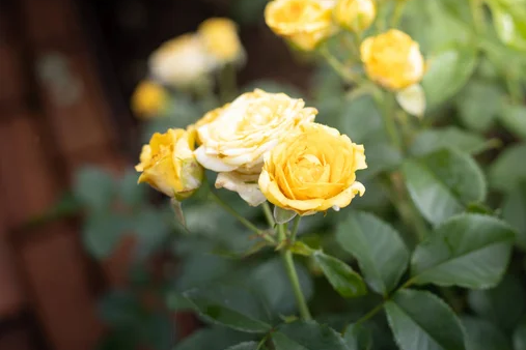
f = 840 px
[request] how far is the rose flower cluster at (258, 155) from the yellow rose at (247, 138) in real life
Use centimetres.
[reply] 1.1 centimetres
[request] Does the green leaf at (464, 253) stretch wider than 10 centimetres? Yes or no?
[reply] no
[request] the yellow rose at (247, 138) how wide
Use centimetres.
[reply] 5.7 centimetres
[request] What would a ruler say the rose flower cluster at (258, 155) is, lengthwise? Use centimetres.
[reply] 11.9 centimetres
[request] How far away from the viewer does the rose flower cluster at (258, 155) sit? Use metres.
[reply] 0.448 metres
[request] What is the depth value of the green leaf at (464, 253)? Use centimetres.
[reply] 51.0 centimetres
